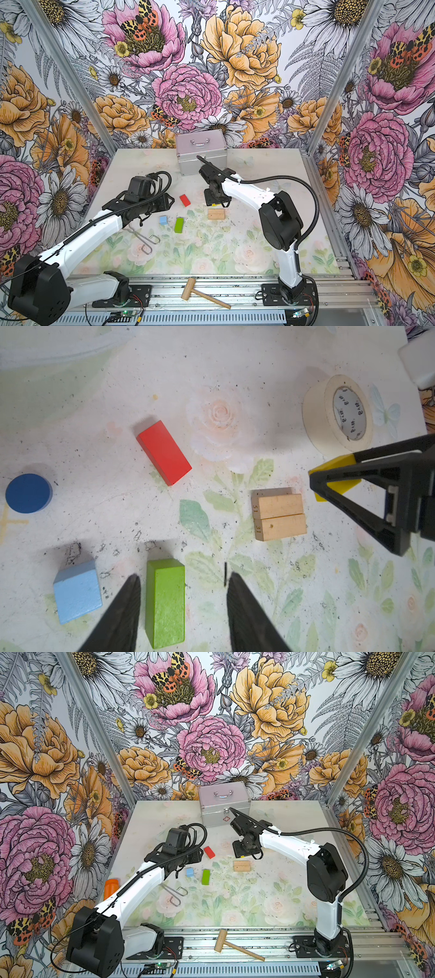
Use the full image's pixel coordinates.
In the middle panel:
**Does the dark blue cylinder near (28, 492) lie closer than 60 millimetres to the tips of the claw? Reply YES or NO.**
NO.

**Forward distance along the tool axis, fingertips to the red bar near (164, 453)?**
147 millimetres.

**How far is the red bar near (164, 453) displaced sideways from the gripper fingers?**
Left 19 millimetres.

